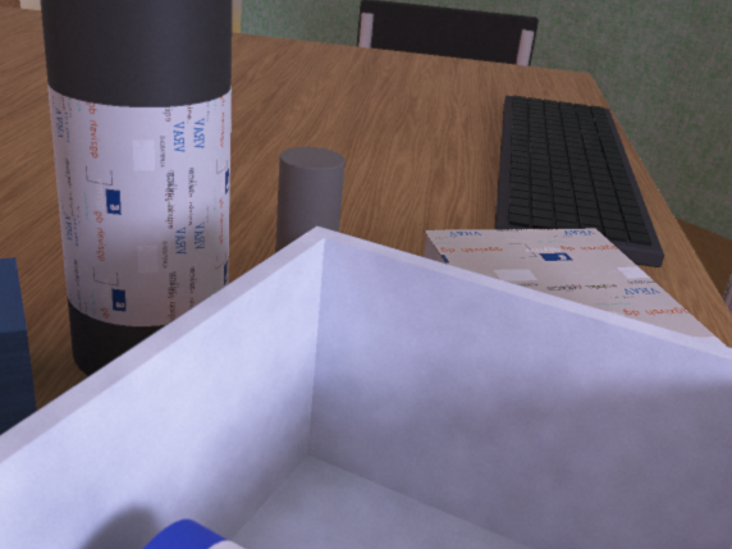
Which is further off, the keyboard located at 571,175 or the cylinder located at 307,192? the keyboard
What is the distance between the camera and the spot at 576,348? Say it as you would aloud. three hundred four millimetres
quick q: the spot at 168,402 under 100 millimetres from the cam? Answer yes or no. no
